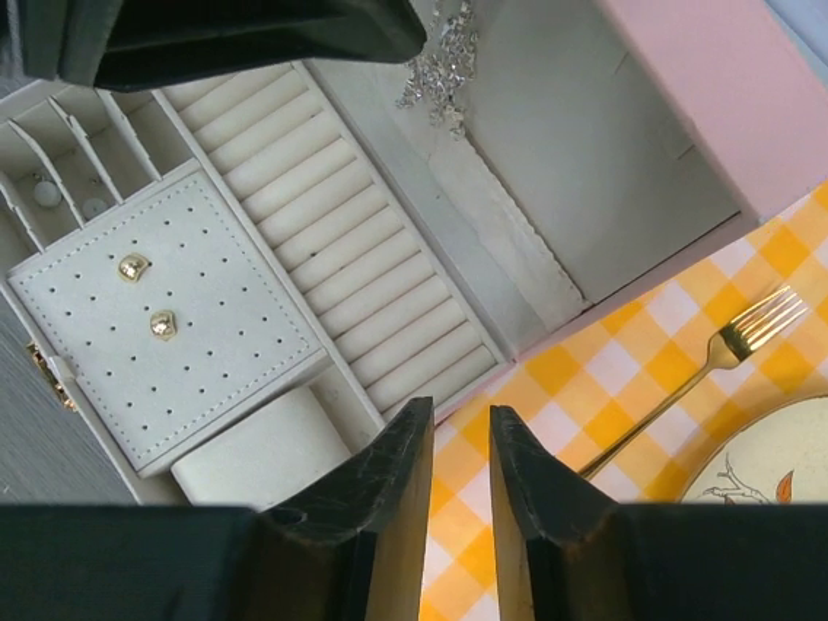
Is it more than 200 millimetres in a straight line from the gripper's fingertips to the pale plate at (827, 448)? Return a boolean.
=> true
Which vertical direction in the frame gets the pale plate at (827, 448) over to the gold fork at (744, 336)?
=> up
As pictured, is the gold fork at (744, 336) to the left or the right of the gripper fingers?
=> right
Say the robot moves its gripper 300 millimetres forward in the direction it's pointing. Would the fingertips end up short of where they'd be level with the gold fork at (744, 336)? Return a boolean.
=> false
